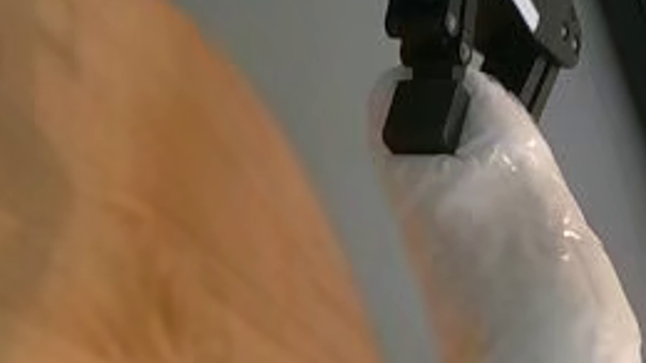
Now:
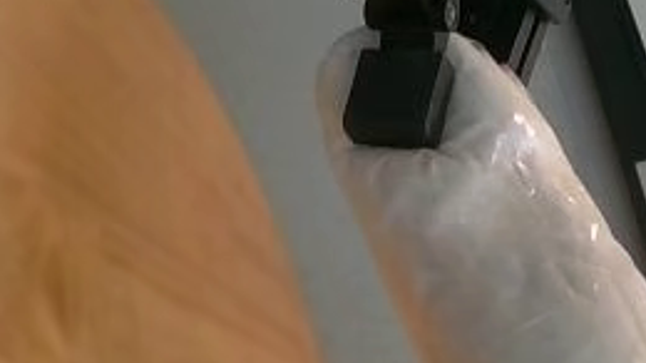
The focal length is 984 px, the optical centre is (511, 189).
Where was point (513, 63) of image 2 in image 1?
[524, 97]
